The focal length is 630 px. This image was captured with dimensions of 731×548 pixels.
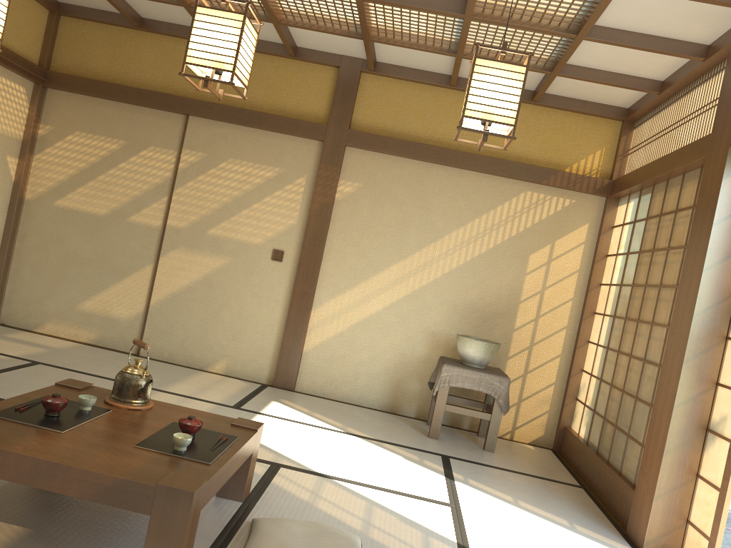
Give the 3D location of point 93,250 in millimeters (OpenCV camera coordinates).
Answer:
(-2506, -213, 5824)

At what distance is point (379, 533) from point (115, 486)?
1.32m

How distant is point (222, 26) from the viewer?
2.60m

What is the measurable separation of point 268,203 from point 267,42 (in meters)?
1.42

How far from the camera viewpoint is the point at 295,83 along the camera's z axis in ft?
18.6

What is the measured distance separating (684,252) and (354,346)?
110 inches

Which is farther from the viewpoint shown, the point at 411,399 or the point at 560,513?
the point at 411,399

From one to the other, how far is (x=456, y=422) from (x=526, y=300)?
1.23 metres

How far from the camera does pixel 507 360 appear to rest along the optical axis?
218 inches

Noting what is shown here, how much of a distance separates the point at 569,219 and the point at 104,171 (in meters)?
4.21

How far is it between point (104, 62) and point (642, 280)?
4.96m

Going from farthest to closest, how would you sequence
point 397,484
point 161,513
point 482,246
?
point 482,246, point 397,484, point 161,513

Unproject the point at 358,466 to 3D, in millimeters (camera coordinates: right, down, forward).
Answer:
(-41, 1170, 3849)

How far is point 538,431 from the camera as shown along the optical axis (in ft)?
18.1

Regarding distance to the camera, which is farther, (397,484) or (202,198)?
(202,198)

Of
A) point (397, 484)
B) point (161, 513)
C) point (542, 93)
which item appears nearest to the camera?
point (161, 513)

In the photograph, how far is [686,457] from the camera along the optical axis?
3.37 meters

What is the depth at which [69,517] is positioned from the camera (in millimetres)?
2457

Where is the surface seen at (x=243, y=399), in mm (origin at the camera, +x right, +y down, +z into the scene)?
(-940, 973, 4890)

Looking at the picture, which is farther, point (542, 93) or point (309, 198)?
point (309, 198)

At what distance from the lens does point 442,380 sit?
16.1 feet

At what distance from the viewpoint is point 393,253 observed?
18.4 feet

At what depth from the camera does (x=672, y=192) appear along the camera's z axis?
14.0ft
